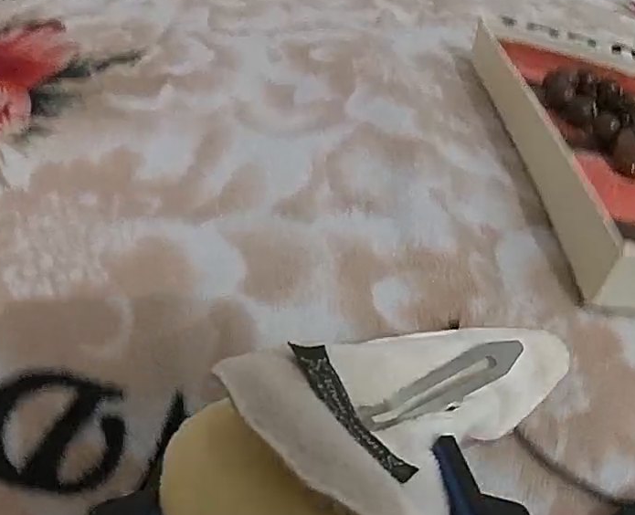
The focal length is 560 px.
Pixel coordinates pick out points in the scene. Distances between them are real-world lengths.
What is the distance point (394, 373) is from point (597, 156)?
0.255m

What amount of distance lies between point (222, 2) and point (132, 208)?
279 mm

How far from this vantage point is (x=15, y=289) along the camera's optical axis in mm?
192

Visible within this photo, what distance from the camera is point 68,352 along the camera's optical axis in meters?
0.175

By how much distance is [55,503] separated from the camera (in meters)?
0.137

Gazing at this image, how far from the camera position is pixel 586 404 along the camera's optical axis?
183 millimetres

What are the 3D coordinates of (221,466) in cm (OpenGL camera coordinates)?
(-1.6, -3.4, -8.6)

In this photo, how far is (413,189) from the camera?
25.7 centimetres

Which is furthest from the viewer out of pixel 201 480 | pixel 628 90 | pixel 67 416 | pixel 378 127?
pixel 628 90

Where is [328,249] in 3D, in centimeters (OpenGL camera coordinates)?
(0.4, 0.3, -22.3)

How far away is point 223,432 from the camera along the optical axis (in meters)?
0.090

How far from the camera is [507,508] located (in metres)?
0.084

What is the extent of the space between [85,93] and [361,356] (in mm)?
259

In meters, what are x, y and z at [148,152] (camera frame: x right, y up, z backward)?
(-0.081, 0.052, -0.261)

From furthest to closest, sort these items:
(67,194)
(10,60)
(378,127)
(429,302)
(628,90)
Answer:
(628,90) > (10,60) > (378,127) > (67,194) > (429,302)

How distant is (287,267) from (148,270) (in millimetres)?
53

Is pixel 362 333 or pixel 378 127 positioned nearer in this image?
pixel 362 333

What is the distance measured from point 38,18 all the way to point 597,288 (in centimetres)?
44.0

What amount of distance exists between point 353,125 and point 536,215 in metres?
0.105

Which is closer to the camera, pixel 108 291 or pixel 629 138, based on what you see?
pixel 108 291

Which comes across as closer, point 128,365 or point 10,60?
point 128,365

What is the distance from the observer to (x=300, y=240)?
0.225m

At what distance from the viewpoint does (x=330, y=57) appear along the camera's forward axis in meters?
0.357
